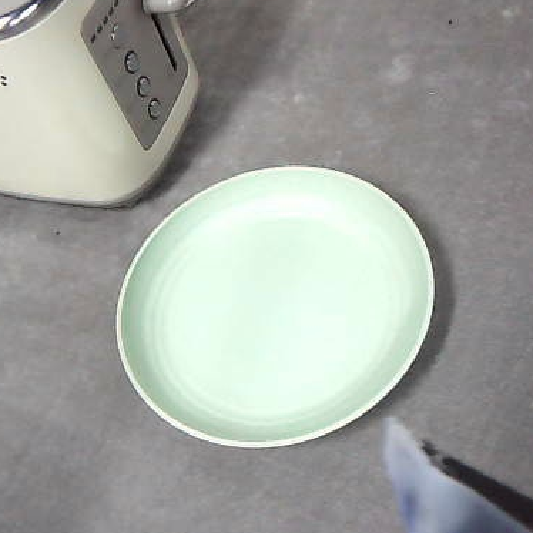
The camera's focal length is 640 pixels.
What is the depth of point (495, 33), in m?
0.466
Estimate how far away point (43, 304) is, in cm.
48.8
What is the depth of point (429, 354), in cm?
37.6
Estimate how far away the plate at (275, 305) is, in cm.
39.7
